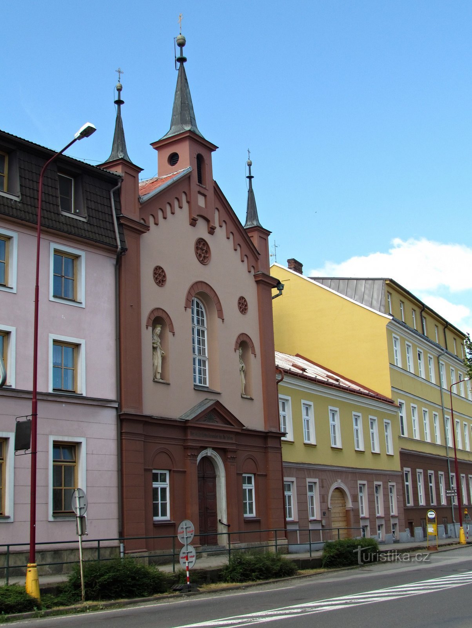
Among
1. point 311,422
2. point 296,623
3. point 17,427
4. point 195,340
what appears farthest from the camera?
point 311,422

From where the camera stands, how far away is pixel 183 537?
61.3ft

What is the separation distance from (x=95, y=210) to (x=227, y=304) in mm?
7273

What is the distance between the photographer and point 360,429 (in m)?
39.8

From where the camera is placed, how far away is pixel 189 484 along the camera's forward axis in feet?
81.5

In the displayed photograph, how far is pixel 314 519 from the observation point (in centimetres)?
3378

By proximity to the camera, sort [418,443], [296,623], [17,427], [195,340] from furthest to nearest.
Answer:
[418,443] > [195,340] > [17,427] > [296,623]

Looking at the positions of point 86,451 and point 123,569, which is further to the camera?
point 86,451

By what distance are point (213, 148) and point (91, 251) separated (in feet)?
28.9

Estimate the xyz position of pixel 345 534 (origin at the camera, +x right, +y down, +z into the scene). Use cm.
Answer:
(503, 1011, 3606)

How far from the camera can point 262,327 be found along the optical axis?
30.5 metres

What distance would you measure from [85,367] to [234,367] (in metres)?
7.75

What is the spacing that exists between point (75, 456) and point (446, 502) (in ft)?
114

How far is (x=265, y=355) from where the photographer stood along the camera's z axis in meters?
30.3

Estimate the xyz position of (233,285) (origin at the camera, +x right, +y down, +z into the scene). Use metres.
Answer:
(-0.10, -1.05, 29.33)

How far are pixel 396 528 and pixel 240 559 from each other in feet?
75.0

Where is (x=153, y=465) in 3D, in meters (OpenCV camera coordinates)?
(-2.48, 4.57, 23.70)

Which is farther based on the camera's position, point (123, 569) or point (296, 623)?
point (123, 569)

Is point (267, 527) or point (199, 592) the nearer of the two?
point (199, 592)

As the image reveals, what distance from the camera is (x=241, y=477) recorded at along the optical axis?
27562 millimetres

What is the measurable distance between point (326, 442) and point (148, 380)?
1423 cm

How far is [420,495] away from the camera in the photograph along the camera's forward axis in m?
46.1

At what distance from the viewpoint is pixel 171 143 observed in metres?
29.1
